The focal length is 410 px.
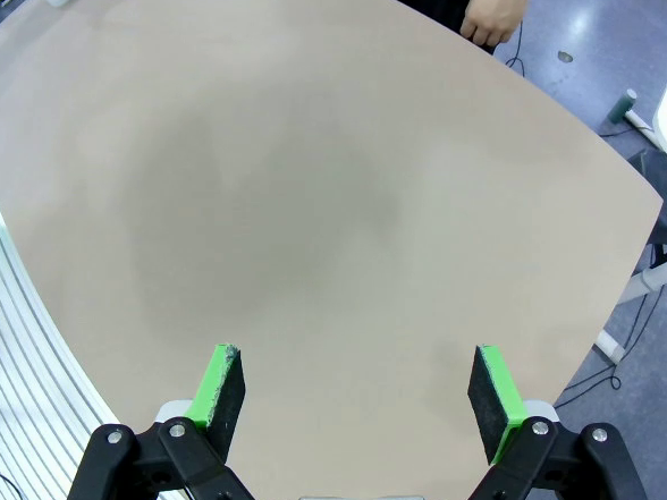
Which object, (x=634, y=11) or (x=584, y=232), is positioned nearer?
(x=584, y=232)

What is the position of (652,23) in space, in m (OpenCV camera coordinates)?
(1.918, -1.379, 1.639)

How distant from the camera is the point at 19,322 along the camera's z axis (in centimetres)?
45.5

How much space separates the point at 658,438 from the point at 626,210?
1.289 meters

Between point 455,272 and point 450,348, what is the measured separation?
0.072m

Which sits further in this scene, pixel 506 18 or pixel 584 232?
pixel 506 18

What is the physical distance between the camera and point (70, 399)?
417 mm

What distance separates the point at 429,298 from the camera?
1.216 feet

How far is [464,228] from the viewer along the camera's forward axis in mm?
390

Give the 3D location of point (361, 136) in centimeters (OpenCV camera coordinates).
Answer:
(2.9, -12.2, 42.7)

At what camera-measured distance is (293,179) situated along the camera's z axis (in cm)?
41.6

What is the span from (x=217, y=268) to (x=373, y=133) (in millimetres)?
216

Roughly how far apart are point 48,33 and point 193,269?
600 mm

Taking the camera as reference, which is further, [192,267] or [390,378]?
[192,267]

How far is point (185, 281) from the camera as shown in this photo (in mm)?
389

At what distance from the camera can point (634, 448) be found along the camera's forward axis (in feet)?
3.397

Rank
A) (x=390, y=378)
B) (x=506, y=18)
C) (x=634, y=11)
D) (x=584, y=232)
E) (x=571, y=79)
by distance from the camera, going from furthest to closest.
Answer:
(x=634, y=11), (x=571, y=79), (x=506, y=18), (x=584, y=232), (x=390, y=378)

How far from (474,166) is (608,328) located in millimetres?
1170

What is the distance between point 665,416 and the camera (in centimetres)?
105.3

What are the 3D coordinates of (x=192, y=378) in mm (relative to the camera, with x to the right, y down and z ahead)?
(-134, 121, 359)

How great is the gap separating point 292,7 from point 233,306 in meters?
0.413

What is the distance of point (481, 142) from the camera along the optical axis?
419 mm

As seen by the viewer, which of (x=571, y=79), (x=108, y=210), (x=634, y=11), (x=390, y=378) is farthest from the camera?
(x=634, y=11)
